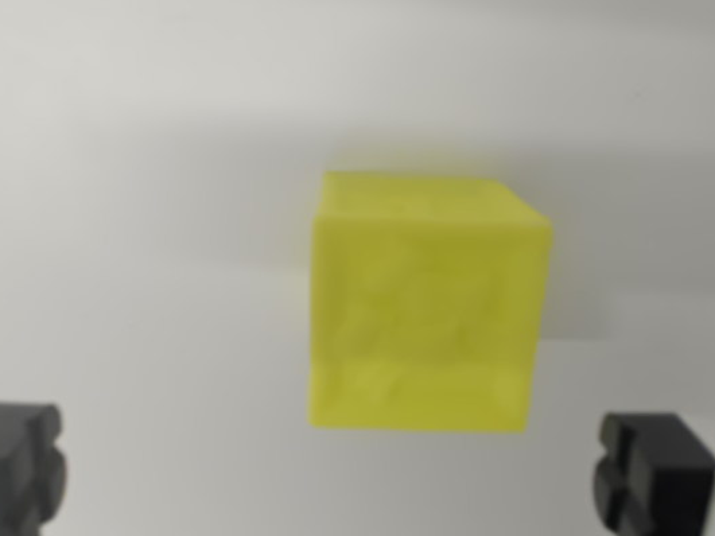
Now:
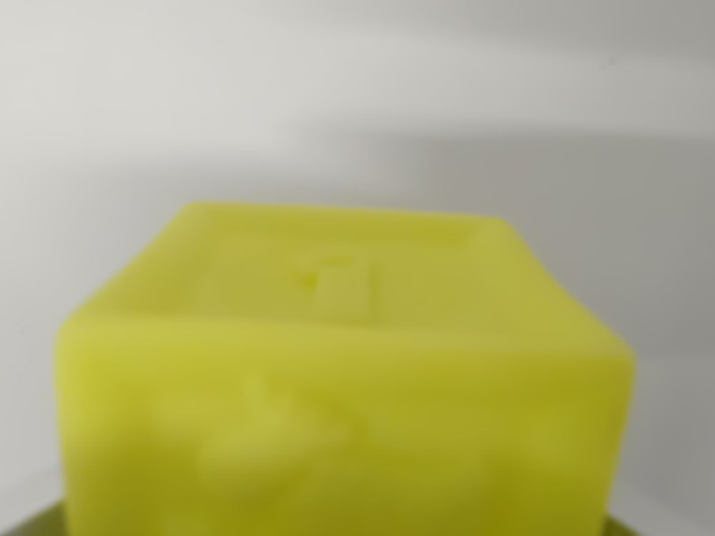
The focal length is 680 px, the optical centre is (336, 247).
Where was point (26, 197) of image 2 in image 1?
[139, 214]
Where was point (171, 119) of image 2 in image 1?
[264, 147]
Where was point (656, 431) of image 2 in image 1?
[676, 408]
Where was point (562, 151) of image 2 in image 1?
[596, 170]
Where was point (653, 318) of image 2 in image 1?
[674, 311]
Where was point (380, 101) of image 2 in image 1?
[442, 130]
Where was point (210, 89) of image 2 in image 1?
[298, 121]
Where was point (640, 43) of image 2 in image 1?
[663, 79]
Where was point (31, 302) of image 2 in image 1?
[140, 303]
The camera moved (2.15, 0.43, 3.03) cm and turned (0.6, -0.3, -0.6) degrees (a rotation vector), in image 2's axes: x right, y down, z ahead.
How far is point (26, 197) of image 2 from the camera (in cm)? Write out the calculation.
Same point in image 1: (139, 214)
Lens distortion: small
With the camera's turn undone = (139, 214) rotated by (-0.6, 0.3, 0.6) degrees = (143, 219)
Parallax in x = 143 - 26 = 117 px
Pixels from centre = 143 - 336 = -193 px
Depth = (focal length * move right - pixels from centre * move ahead) / parallax = (680 * 2.15 - (-193) * 3.03) / 117 = (1462 - (-584.79)) / 117 = 2046.79 / 117 = 17.5 cm
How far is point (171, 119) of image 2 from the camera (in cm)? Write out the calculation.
Same point in image 1: (264, 147)
Lens distortion: small
With the camera's turn undone = (264, 147) rotated by (-0.6, 0.3, 0.6) degrees = (269, 154)
Parallax in x = 269 - 171 = 98 px
Pixels from centre = 269 - 336 = -67 px
Depth = (focal length * move right - pixels from centre * move ahead) / parallax = (680 * 2.15 - (-67) * 3.03) / 98 = (1462 - (-203.01)) / 98 = 1665.01 / 98 = 17.0 cm
